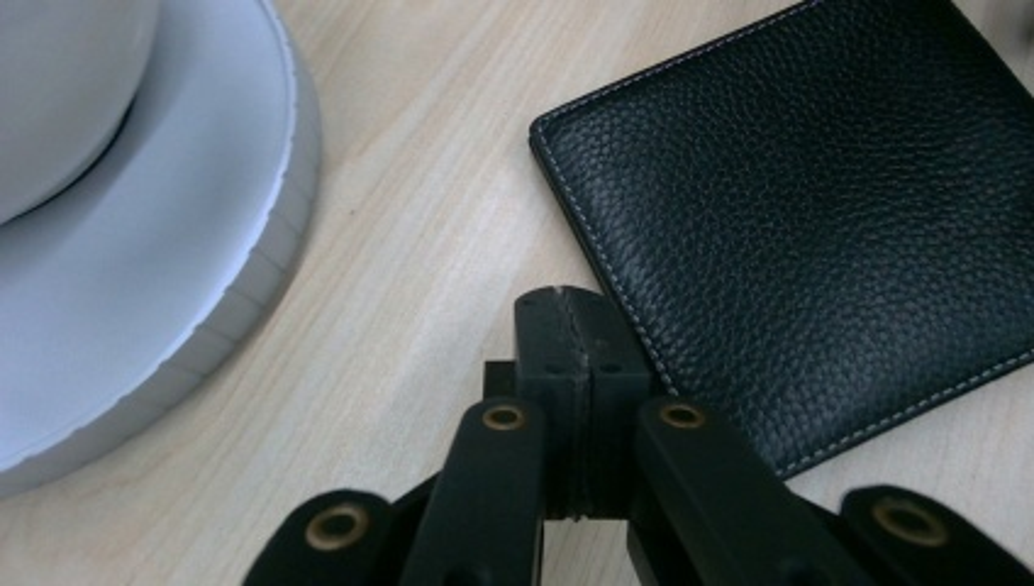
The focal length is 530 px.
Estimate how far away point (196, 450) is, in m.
0.121
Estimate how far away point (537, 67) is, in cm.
15.5
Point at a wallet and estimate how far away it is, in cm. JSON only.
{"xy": [791, 177], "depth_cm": 12.6}
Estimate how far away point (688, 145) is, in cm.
12.9
